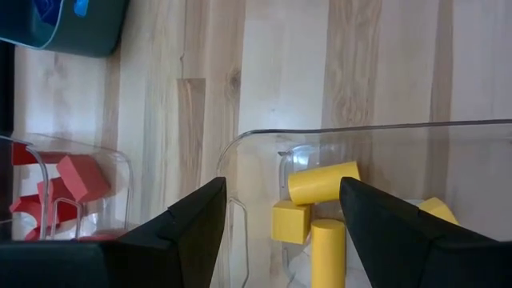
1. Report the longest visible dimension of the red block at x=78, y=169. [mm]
64
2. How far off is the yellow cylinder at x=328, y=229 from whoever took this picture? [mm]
229
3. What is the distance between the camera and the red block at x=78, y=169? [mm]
324
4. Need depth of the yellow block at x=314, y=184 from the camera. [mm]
226
